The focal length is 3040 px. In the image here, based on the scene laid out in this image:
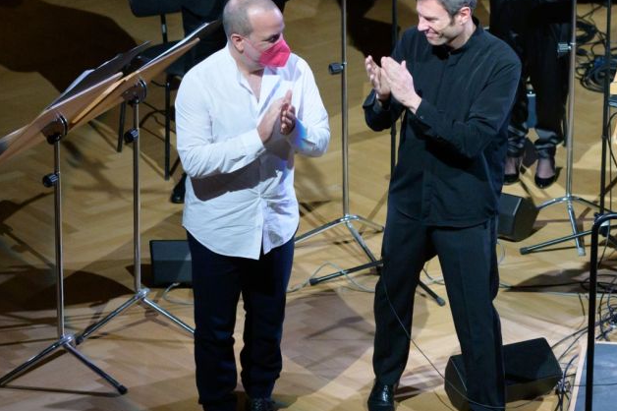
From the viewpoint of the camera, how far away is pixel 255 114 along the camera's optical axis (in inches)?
358

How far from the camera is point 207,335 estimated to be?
9318 mm

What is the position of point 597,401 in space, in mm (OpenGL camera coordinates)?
(912, -618, -9627)

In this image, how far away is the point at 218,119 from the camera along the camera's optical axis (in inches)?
358

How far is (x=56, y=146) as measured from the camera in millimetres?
9770

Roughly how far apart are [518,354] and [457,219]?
1384 millimetres

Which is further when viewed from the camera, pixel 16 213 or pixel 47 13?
pixel 47 13

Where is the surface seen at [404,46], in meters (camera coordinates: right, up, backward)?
(0.30, 0.49, -9.42)

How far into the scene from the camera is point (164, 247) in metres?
11.9

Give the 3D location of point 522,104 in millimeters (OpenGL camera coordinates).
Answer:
(946, 446, -13475)

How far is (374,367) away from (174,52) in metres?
1.29

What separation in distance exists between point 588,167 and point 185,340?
3.13m

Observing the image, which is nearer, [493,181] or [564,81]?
[493,181]

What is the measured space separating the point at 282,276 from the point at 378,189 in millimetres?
3888

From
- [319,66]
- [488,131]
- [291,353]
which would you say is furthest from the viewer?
[319,66]

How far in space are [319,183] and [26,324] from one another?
8.04 ft

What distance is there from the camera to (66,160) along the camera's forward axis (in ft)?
45.0

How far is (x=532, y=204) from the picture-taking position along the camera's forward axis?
12467 millimetres

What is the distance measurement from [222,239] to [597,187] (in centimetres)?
454

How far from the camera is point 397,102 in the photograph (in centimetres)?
933

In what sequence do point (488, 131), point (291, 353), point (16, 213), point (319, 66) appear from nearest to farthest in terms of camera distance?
point (488, 131) → point (291, 353) → point (16, 213) → point (319, 66)

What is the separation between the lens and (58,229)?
33.3 feet

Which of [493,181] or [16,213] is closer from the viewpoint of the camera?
[493,181]
